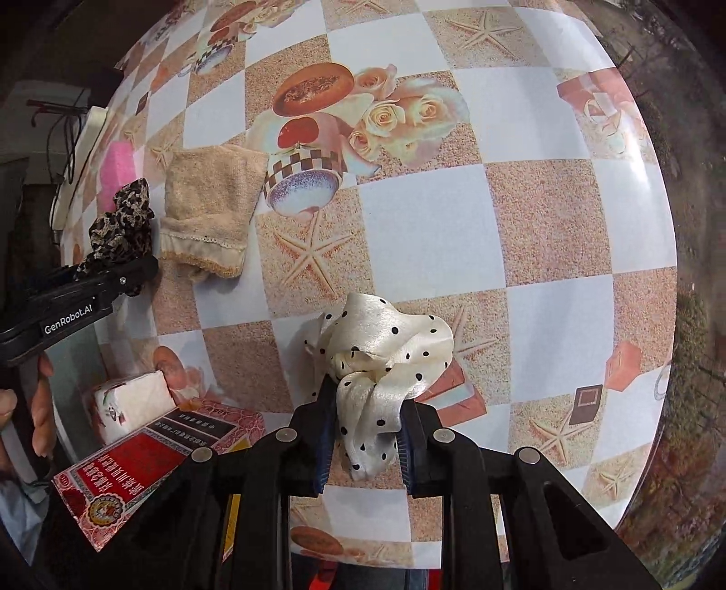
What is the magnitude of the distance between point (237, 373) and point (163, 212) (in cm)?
14.4

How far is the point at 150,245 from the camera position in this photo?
167mm

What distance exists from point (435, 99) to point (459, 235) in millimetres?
77

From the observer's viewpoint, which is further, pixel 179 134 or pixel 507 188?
pixel 179 134

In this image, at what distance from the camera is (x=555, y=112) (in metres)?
0.10

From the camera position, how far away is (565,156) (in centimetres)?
10.2

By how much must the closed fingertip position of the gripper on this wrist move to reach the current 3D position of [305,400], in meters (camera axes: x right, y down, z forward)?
(-0.039, 0.020, 0.037)

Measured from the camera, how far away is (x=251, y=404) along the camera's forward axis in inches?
7.08

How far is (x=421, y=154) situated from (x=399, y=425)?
0.12 meters

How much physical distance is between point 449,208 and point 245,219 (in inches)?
4.09

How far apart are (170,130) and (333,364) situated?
0.24 metres

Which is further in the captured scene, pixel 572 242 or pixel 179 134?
pixel 179 134

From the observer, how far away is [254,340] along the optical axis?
0.17 metres

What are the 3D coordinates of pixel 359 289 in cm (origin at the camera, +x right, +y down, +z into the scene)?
(-0.3, -1.0, 14.5)

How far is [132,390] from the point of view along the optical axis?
16.6 cm

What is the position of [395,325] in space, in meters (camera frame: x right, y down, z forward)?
(0.012, 0.007, 0.117)

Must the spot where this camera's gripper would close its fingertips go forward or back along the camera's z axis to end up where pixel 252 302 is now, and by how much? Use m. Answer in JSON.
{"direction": "forward", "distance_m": 0.034}

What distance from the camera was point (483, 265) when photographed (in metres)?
0.13

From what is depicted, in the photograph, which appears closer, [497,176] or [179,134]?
[497,176]

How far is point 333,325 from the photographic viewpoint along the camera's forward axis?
120 millimetres

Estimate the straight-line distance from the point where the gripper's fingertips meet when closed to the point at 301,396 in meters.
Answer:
0.06

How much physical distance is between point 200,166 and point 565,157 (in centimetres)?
19.2

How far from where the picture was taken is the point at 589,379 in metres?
0.12

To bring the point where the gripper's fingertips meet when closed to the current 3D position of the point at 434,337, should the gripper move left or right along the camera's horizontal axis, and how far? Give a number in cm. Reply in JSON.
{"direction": "right", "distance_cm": 2.9}

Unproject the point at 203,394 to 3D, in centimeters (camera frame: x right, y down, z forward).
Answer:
(-13.2, 6.9, 19.3)
